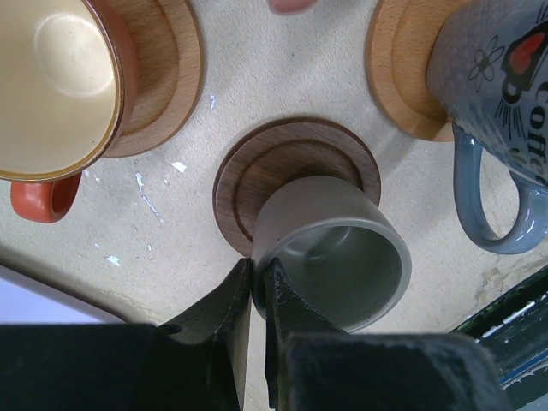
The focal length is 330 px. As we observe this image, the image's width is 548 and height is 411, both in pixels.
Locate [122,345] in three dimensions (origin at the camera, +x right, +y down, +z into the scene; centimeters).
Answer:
(-1.5, 1.3, 3.2)

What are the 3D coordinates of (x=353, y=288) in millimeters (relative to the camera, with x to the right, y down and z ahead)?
(38, 40, 167)

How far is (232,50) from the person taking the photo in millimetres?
145

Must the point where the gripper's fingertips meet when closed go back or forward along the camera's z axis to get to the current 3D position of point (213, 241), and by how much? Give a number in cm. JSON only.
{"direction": "forward", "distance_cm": 4.3}

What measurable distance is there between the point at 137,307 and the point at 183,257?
5.0 centimetres

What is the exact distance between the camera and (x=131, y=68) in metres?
0.10

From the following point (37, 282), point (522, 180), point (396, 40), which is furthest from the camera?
point (37, 282)

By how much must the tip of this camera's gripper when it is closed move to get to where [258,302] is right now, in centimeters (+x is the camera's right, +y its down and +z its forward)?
(0.0, 1.3, -1.5)

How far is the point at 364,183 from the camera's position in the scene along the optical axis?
0.18 m

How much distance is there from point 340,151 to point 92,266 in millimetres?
153

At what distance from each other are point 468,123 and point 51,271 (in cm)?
22.1

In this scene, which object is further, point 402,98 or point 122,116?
point 402,98

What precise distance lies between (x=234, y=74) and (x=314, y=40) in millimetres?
39

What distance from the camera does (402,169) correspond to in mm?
182

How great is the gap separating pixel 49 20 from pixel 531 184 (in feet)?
0.61

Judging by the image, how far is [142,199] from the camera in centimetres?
17.4

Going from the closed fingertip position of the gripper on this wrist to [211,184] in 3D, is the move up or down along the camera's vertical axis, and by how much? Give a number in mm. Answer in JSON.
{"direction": "up", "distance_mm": 37}

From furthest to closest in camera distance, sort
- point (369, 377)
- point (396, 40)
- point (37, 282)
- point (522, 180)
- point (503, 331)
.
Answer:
point (503, 331) → point (37, 282) → point (396, 40) → point (522, 180) → point (369, 377)

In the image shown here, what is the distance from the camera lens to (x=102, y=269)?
0.19m

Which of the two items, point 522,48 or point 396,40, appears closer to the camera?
point 522,48

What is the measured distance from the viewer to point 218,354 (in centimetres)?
5.7

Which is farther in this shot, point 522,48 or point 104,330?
point 522,48

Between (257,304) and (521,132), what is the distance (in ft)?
0.34

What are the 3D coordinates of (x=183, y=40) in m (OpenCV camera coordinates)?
(-0.039, -0.069, 0.136)

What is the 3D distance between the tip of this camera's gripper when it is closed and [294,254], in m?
0.04

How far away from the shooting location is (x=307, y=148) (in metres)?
0.16

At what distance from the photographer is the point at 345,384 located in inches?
1.20
